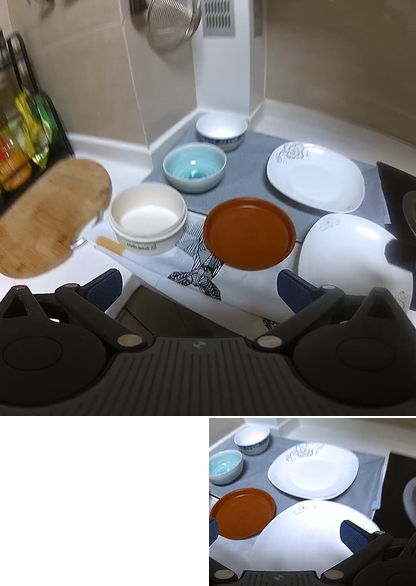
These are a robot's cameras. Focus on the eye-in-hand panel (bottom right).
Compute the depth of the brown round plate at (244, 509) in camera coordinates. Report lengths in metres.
0.398 metres

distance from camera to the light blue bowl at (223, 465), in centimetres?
49.9 centimetres

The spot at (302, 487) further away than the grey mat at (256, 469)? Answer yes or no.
No

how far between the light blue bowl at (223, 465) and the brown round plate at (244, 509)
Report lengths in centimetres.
19.4 centimetres

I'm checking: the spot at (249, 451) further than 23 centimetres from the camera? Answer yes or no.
Yes

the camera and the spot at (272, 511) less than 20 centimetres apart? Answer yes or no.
No

